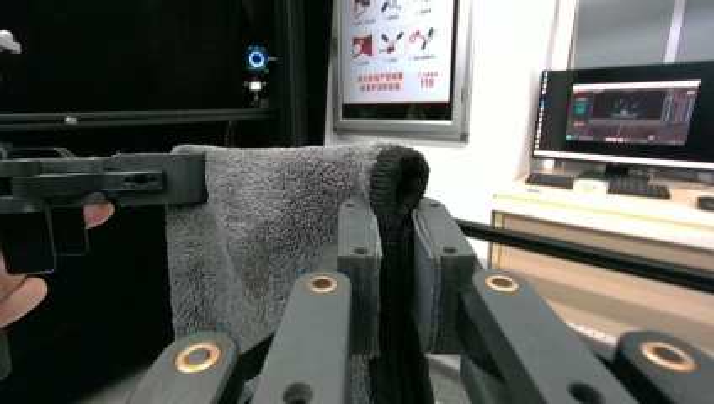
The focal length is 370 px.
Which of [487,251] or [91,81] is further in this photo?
[487,251]

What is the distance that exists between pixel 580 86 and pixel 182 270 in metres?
1.642

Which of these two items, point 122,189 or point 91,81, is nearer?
point 122,189

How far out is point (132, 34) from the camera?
3.430 ft

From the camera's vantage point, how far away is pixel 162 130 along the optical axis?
3.883 feet

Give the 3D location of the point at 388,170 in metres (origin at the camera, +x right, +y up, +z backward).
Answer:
(0.008, 0.008, -0.095)

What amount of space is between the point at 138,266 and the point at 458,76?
1.283 metres

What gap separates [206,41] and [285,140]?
0.431 m

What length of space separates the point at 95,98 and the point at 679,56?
201.4 cm

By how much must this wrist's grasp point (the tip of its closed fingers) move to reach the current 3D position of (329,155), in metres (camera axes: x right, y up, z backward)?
(-0.018, 0.021, -0.005)

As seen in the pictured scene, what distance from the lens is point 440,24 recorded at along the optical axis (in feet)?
4.124

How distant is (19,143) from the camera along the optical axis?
0.908m

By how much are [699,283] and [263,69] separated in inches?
54.38

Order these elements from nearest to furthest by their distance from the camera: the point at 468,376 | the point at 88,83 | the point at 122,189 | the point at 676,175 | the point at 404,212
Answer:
the point at 468,376 → the point at 404,212 → the point at 122,189 → the point at 88,83 → the point at 676,175

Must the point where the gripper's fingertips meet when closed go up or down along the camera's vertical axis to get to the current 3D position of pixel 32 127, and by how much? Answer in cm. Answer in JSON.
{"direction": "up", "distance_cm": 18.9}

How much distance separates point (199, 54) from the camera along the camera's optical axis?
121.5 centimetres

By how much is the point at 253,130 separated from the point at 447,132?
0.747m

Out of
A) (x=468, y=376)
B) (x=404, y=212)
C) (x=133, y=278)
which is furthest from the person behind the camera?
(x=133, y=278)

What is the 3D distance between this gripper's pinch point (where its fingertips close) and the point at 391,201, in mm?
17

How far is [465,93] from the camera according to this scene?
4.020 feet

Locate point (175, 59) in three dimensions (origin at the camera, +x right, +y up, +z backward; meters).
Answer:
(-0.575, 0.453, -1.159)

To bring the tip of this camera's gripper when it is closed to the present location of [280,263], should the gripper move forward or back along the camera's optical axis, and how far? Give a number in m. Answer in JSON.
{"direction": "forward", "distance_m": 0.024}

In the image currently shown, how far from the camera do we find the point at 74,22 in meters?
0.939

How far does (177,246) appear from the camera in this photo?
190 millimetres

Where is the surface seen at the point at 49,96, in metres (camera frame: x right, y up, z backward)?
(-0.787, 0.269, -0.932)

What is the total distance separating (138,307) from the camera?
1301 millimetres

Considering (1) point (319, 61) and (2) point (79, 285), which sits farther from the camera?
(1) point (319, 61)
